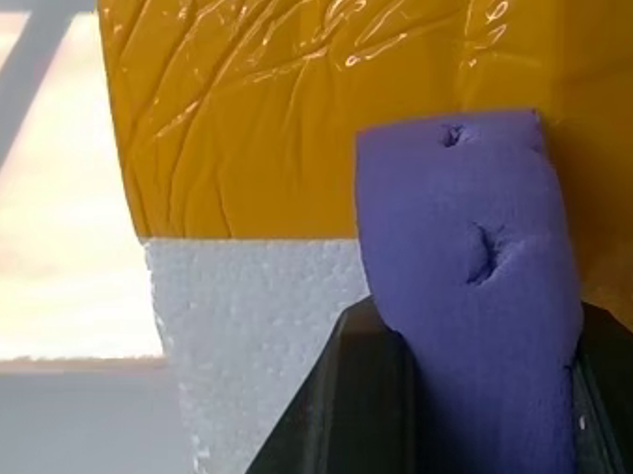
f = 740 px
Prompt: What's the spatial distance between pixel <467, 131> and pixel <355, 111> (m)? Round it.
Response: 0.02m

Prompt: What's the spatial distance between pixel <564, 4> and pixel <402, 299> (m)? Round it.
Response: 0.05m

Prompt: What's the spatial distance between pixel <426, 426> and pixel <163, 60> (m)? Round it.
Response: 0.07m

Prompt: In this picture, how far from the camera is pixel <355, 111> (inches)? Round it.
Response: 4in

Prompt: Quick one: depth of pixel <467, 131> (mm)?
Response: 88mm

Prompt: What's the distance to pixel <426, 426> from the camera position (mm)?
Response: 73mm

